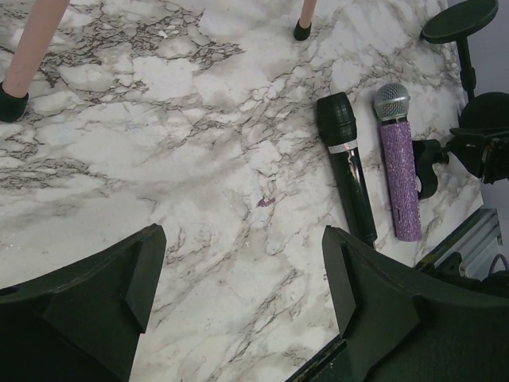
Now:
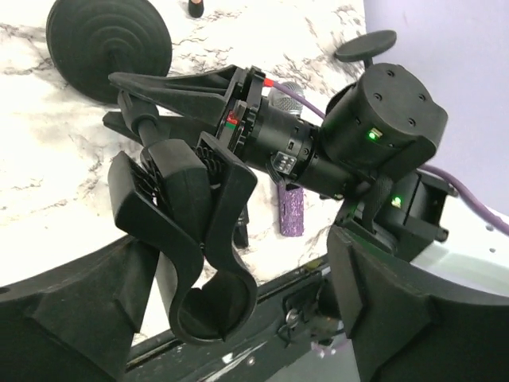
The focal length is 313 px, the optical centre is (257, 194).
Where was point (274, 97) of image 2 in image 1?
[376, 104]
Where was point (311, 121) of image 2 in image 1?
[409, 115]
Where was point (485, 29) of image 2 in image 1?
out of view
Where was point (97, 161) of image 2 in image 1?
[247, 209]
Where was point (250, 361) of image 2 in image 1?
hidden
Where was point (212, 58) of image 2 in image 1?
[319, 77]
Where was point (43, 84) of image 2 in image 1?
[196, 149]
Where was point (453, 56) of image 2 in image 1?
out of view
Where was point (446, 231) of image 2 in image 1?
out of view
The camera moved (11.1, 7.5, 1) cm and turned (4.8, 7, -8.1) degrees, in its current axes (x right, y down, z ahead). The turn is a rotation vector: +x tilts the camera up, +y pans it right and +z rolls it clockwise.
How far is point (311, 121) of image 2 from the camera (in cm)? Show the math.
In image 1: (409, 115)
Lens distortion: small
Without the rotation = (409, 115) rotated by (-4.8, -7, 8.1) degrees = (370, 164)
Shift in x = 370 − 311 = 59 px
Pixels from centre = 370 − 257 = 113 px
Depth = (focal length × move right − pixels from centre × move ahead) ÷ shift = (313 × 11.1 − 113 × 1) ÷ 59 = (3474.3 − 113) ÷ 59 = 3361.3 ÷ 59 = 57.0 cm
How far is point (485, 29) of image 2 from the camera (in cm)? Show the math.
In image 1: out of view, so can't triangulate
Estimated depth ≈ 57.8 cm
